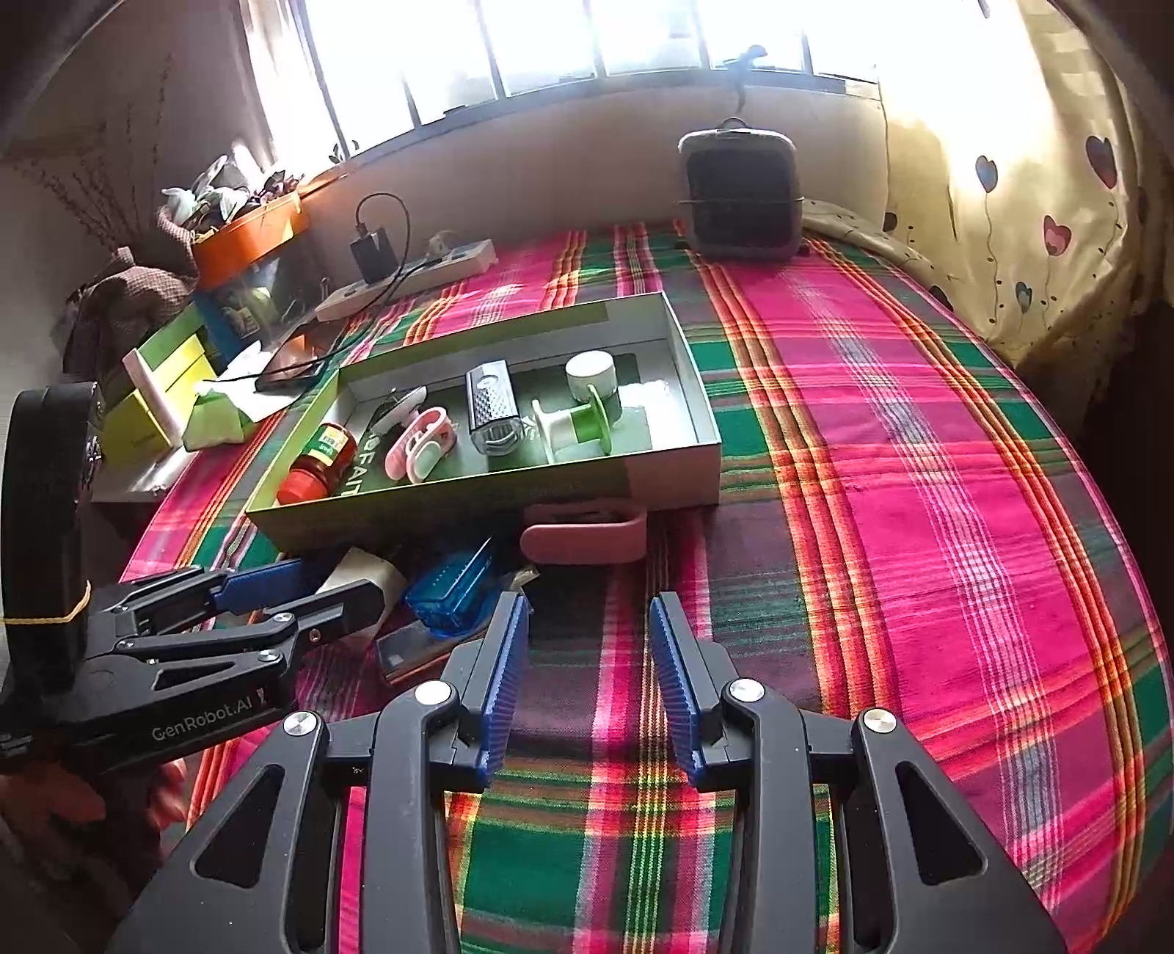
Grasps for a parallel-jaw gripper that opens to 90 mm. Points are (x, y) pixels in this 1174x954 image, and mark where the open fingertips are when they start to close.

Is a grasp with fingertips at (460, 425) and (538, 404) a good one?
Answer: Yes

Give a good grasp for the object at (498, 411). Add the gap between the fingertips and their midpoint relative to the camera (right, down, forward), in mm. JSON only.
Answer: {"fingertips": [[459, 429], [539, 404]], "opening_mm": 48, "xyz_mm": [-48, -43, 250]}

